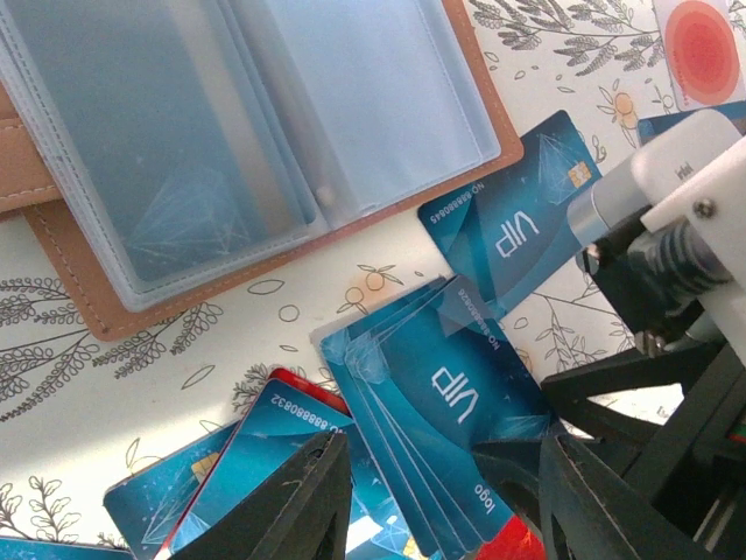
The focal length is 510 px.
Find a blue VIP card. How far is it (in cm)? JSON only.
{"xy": [495, 224], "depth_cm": 20.0}
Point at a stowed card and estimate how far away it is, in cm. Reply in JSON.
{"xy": [695, 26], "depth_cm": 25.4}
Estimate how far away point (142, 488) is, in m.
0.15
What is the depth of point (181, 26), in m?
0.14
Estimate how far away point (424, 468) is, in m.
0.18
